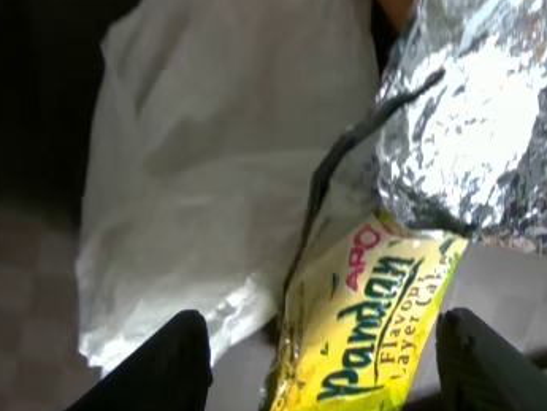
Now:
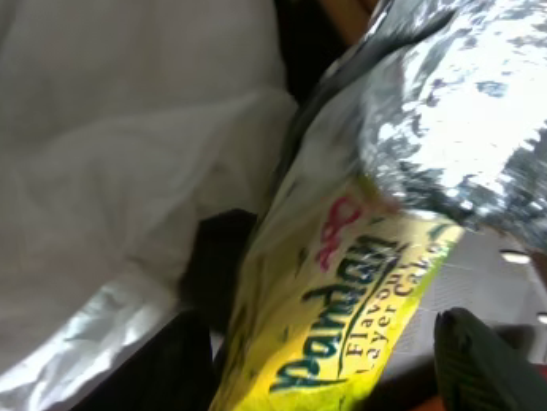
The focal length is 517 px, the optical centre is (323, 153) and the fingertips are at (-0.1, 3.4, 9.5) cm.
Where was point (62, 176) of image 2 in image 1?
[196, 203]
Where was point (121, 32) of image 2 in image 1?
[248, 82]
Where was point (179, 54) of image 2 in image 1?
[295, 103]
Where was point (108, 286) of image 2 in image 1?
[229, 297]
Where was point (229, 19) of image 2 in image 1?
[338, 74]
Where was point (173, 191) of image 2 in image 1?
[293, 218]
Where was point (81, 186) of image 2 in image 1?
[211, 212]
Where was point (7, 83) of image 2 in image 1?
[154, 120]
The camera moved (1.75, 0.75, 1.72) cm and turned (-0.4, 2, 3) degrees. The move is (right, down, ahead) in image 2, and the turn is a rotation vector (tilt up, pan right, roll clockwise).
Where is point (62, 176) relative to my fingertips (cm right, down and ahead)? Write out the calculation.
In image 1: (196, 203)
Lens distortion: small
Corrected for the turn = (196, 203) rotated by (0.4, -2, -3) degrees = (180, 207)
Disparity in x = 180 - 62 = 118 px
Pixels from centre = 180 - 323 = -143 px
Depth = (focal length * move right - pixels from centre * move ahead) / disparity = (517 * 1.75 - (-143) * 1.72) / 118 = (904.75 - (-245.96)) / 118 = 1150.71 / 118 = 9.8 cm
Right of the camera = (x - centre x) * depth / focal length = (62 - 323) * 9.8 / 517 = -4.9 cm
Down from the camera = (y - centre y) * depth / focal length = (176 - 153) * 9.8 / 517 = 0.4 cm
Offset = (right, down, depth) - fingertips = (-4.9, 0.4, 9.8) - (-0.1, 3.4, 9.5) = (-4.8, -3.0, 0.3) cm
Would closing now pinch that exact spot? no
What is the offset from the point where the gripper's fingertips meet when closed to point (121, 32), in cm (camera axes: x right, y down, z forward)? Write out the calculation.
In image 1: (248, 82)
Lens distortion: small
Corrected for the turn = (248, 82) rotated by (0.4, -2, -3) degrees = (226, 82)
Disparity in x = 226 - 121 = 105 px
Pixels from centre = 226 - 323 = -97 px
Depth = (focal length * move right - pixels from centre * move ahead) / disparity = (517 * 1.75 - (-97) * 1.72) / 105 = (904.75 - (-166.84)) / 105 = 1071.59 / 105 = 10.2 cm
Right of the camera = (x - centre x) * depth / focal length = (121 - 323) * 10.2 / 517 = -4.0 cm
Down from the camera = (y - centre y) * depth / focal length = (32 - 153) * 10.2 / 517 = -2.4 cm
Offset = (right, down, depth) - fingertips = (-4.0, -2.4, 10.2) - (-0.1, 3.4, 9.5) = (-3.9, -5.8, 0.7) cm
Would closing now pinch that exact spot? no
